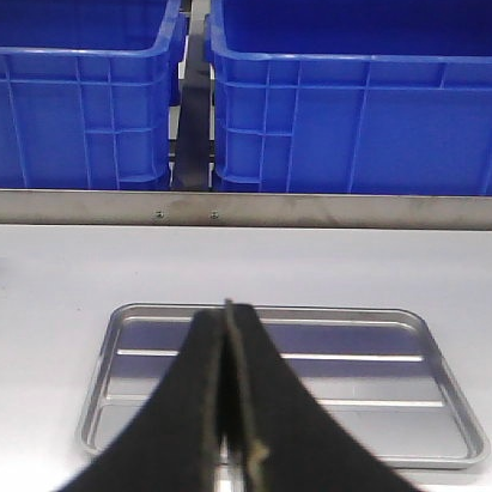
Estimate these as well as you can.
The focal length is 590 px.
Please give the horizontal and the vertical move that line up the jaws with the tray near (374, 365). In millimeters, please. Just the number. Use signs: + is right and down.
(+105, +185)
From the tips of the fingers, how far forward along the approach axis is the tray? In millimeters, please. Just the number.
243
